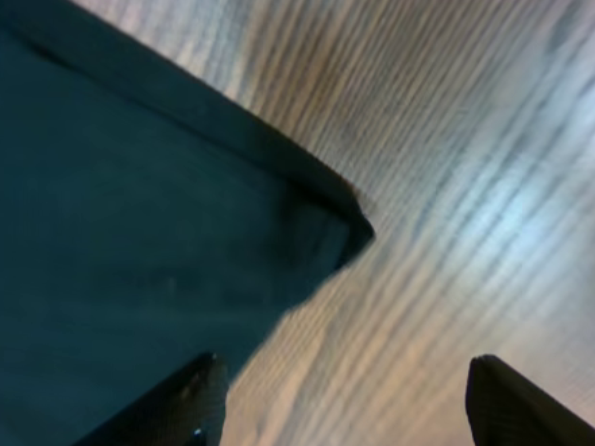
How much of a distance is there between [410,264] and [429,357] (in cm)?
5.8

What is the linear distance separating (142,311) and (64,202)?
5.9cm

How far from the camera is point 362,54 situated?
0.462ft

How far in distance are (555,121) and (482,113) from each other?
1.03 inches

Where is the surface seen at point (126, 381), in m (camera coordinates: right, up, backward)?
(-0.086, -0.081, -0.233)

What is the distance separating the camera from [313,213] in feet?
0.562

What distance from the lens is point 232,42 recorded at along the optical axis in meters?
0.144

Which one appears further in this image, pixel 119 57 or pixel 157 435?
pixel 119 57

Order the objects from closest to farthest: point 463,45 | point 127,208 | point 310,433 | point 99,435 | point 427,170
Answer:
point 99,435
point 463,45
point 427,170
point 127,208
point 310,433

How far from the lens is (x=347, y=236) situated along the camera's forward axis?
0.173 metres

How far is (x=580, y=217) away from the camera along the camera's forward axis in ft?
0.528

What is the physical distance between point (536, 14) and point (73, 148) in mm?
166

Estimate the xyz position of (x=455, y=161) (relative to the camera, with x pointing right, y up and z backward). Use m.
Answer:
(0.058, 0.023, -0.156)

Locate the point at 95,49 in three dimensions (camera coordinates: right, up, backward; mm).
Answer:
(-66, 57, -150)

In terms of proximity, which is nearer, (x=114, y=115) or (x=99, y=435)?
(x=99, y=435)

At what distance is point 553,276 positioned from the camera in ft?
0.579

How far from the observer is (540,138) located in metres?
0.147

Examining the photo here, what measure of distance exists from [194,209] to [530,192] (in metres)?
0.130

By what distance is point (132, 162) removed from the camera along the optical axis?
170 millimetres

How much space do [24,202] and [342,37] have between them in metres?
0.140

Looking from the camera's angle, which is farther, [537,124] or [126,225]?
[126,225]

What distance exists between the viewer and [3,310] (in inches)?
8.51

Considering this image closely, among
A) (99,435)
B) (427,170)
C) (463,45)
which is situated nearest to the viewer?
(99,435)
